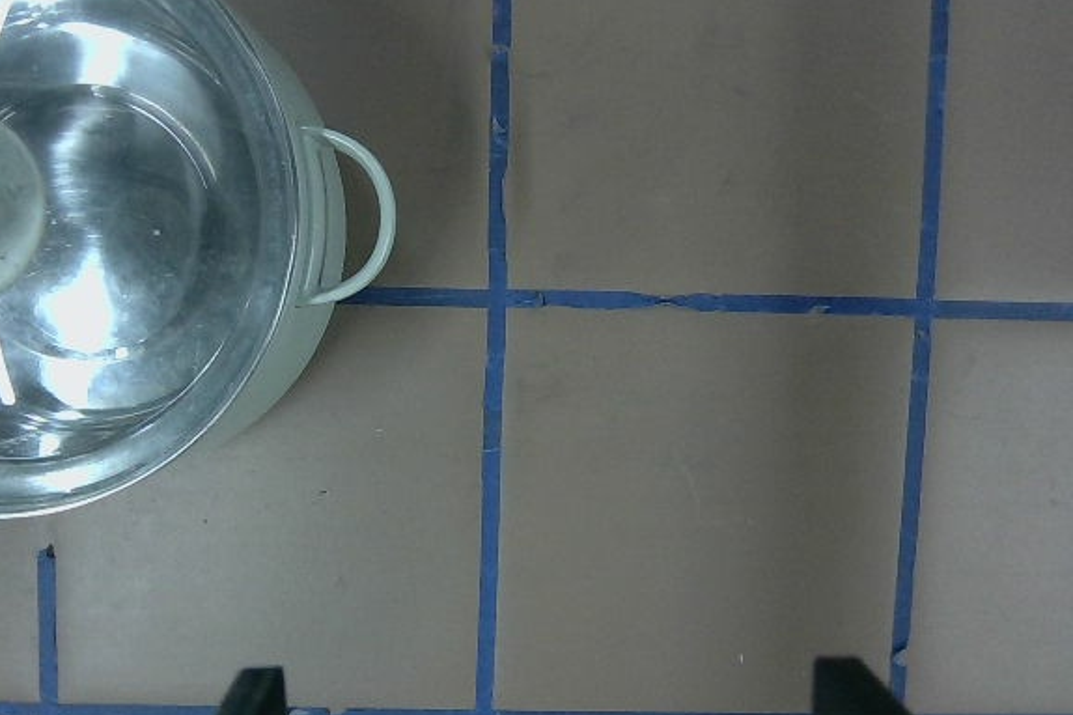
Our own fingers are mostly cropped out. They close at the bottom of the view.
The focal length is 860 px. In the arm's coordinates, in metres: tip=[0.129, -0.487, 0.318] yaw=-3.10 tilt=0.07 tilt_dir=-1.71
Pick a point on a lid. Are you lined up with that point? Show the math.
Lid: at (88, 200)
Where the gripper would land: (497, 460)
Gap right in the image ≈ -0.178 m
Gap up in the image ≈ 0.129 m
Image right, in the arm's axes = (cos(yaw), sin(yaw)) = (cos(-3.10), sin(-3.10)) = (-0.999, -0.042)
Image up, in the arm's axes = (-sin(yaw), cos(yaw)) = (0.042, -0.999)
Move = gap right × image right + gap up × image up = -0.178 × (-0.999, -0.042) + 0.129 × (0.042, -0.999) = (0.183, -0.121) m
Target = tip + move = (0.129, -0.487) + (0.183, -0.121) = (0.312, -0.608) m
Distance to move = √(0.183² + (-0.121)²) = 0.219 m
Lined up (within 0.02 m)? 0.219 ≥ 0.02, so no
